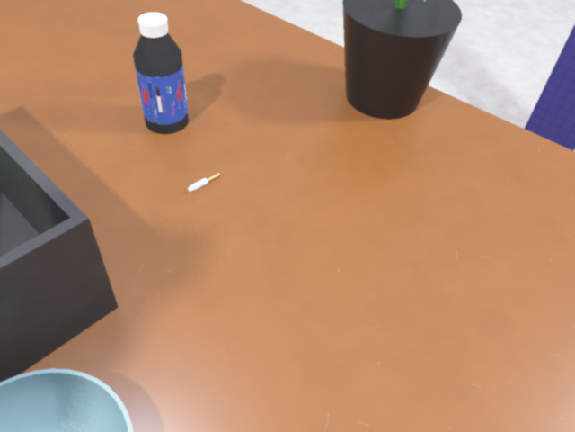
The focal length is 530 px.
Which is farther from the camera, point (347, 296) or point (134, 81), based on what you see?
point (134, 81)

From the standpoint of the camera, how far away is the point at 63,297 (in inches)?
16.46

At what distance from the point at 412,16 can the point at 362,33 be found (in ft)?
0.21

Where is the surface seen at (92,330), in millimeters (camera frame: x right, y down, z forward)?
(-170, 100, 462)

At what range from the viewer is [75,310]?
1.436ft

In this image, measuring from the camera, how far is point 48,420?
401 millimetres

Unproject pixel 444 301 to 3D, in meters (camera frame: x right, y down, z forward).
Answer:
(0.149, 0.082, 0.502)

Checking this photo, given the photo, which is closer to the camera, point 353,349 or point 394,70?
point 353,349

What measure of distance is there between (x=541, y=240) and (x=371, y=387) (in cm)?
26.1

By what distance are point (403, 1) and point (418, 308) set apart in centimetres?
35.8

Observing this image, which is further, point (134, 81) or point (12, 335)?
point (134, 81)

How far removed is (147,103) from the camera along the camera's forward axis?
2.023 ft

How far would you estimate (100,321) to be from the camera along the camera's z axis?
468 mm

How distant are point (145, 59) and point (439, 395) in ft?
1.47

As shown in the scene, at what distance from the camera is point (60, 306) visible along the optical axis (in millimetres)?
422

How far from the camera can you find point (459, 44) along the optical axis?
2.47 metres

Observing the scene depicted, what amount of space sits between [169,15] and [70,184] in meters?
0.39

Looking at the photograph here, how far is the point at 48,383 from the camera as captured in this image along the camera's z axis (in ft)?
1.31

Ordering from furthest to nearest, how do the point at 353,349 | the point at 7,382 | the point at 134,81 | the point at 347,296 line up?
the point at 134,81 → the point at 347,296 → the point at 353,349 → the point at 7,382

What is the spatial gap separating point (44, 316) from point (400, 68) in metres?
0.46

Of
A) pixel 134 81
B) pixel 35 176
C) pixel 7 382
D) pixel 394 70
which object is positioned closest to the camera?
pixel 7 382

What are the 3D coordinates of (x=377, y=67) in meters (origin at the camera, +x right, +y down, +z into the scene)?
(0.107, -0.176, 0.626)

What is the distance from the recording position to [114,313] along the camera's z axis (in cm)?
47.4
